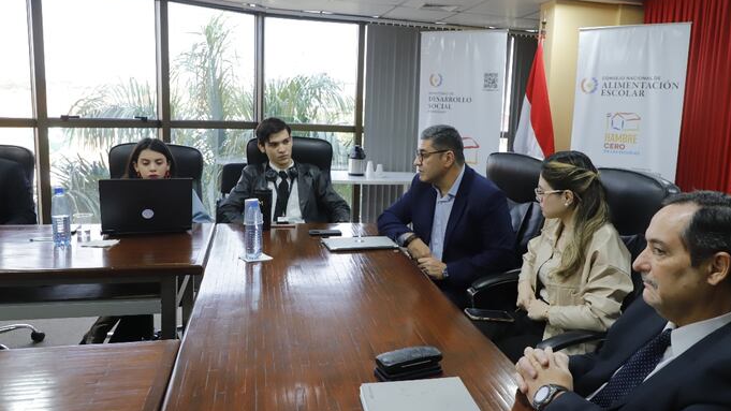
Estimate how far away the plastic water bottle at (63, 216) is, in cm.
242.2
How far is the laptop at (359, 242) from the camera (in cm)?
254.1
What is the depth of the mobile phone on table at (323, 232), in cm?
280.5
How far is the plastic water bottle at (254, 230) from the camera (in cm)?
233.2
